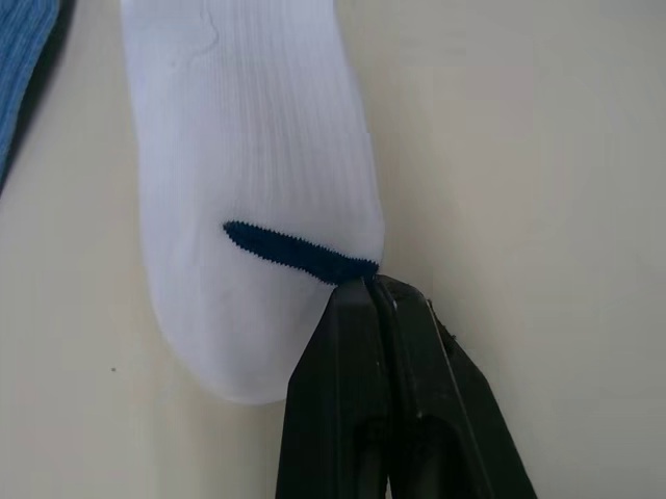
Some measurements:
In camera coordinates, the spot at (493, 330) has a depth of 93 mm.
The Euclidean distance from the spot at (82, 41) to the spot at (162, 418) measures 136 mm.
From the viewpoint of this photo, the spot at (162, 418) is 107 mm away.
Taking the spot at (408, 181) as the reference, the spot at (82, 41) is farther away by 46 mm.
